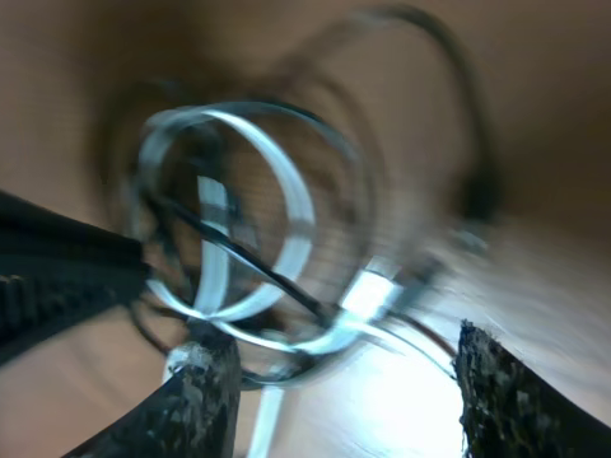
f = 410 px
- Could you estimate how far the point at column 293, row 336 is from the camera? Roughly is fine. Tell me briefly.
- Approximately 18 centimeters.
- between the point at column 163, row 52 and the point at column 372, row 31 which is further from camera
Answer in a sentence.
- The point at column 163, row 52 lies farther out.
- Along the viewing direction, how far away is the point at column 278, row 434? Roughly is fine. Tell me briefly.
- Around 19 centimeters.
- From where this photo was taken, how far away is the point at column 472, row 331? Roughly is fine. Tell me briefly.
- Looks like 14 centimeters.
- What's the camera's distance to the point at column 75, row 354? Roughly is fine. Tell me briefly.
- Somewhere near 27 centimeters.
